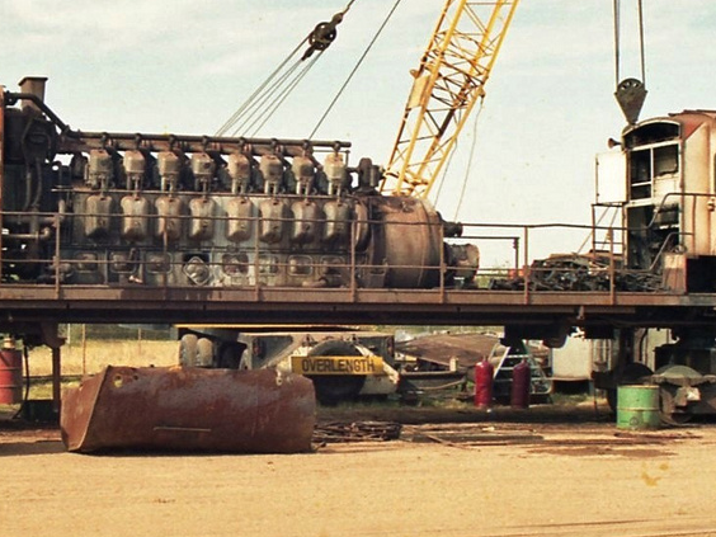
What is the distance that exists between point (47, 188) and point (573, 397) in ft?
42.4

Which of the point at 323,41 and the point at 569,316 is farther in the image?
the point at 323,41

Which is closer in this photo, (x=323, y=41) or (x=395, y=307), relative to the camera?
(x=395, y=307)

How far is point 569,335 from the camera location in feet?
73.9

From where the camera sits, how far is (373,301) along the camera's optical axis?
769 inches

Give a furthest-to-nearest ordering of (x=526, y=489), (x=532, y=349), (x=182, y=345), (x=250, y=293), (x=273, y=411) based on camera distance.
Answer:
1. (x=532, y=349)
2. (x=182, y=345)
3. (x=250, y=293)
4. (x=273, y=411)
5. (x=526, y=489)

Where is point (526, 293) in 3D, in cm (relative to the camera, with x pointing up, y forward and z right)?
(-39, 2035, 252)

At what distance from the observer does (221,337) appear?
25676 millimetres

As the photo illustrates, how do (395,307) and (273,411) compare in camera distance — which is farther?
(395,307)

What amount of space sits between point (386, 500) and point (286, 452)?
3.89 meters

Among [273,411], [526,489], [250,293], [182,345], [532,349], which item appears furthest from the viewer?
[532,349]

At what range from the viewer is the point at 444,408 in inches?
983

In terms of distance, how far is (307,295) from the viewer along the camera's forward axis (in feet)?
63.0

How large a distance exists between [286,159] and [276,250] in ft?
5.17

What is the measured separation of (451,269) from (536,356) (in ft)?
31.2

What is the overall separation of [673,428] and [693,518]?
9284 millimetres

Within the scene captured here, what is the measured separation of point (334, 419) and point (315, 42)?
12.3m

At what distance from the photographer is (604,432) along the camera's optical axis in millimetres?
20290

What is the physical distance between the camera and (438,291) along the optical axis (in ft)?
65.0

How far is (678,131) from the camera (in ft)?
73.6

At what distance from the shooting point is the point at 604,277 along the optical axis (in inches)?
861

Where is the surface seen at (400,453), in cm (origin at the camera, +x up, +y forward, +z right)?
(-229, 1645, 52)

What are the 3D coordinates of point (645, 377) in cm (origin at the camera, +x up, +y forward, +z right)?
(-180, 2234, 469)
